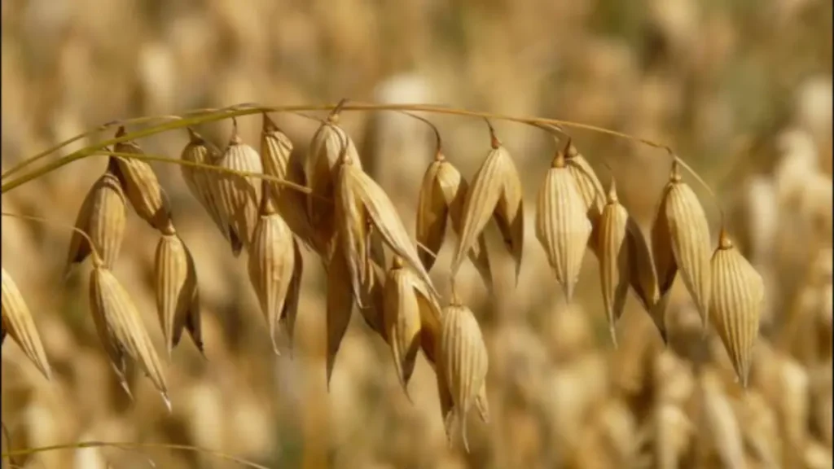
<question>How far is the oat grain husk near (272, 265) from me, looking through this camera? In cm, please. Number only.</question>
<answer>23.4</answer>
<question>what is distance of point (553, 186) to the camera
In cm, please. Number only.</question>
<answer>23.5</answer>
<question>In this photo, does the papery husk near (613, 259) lie less than 50 cm from the point the shot was taken from? Write 1 for yes and 0 for no.</question>
<answer>1</answer>
<question>What's the length of the vector from the papery husk near (613, 259) to the oat grain husk near (272, 265)? In cm, please. Number only.</question>
<answer>5.0</answer>
<question>I want to know how far point (312, 203) is from the camera. In cm, please. Number only.</question>
<answer>24.2</answer>
<question>Distance of point (570, 208) from the lens? In cm, please. Number only.</question>
<answer>23.4</answer>
<question>I'd like the distance from the camera to point (248, 200). In cm, please. Number only.</question>
<answer>23.9</answer>
<question>Any idea how far point (553, 186) is from point (570, 208)? In cm, please. Number only.</question>
<answer>0.4</answer>
